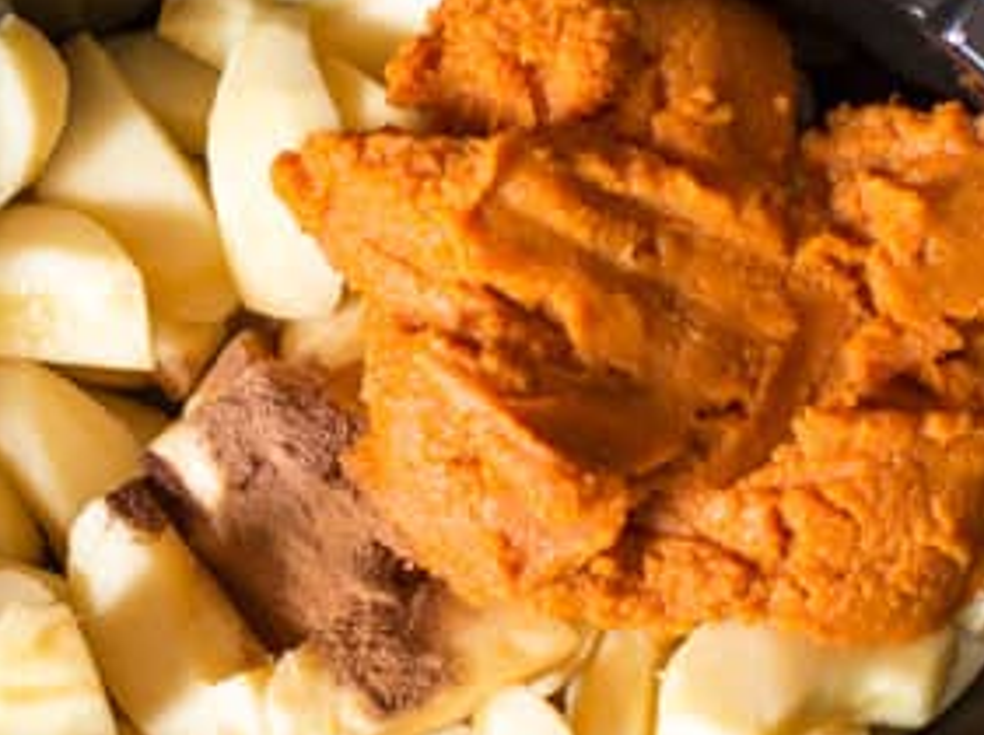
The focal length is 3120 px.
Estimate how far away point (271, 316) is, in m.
0.656
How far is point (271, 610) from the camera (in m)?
0.646
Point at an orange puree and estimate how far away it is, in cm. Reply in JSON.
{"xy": [674, 313], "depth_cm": 60.5}
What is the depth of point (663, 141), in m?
0.613
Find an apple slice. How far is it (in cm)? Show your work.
Pixel: (362, 726)
Endpoints: (271, 733), (579, 631)
Apparent size = √((579 − 271)² + (733 − 631)²) = 324 px
Actual size ≈ 6.5 cm
Depth = focal length × actual size / apparent size = 3120 × 6.5 / 324 = 62.6 cm
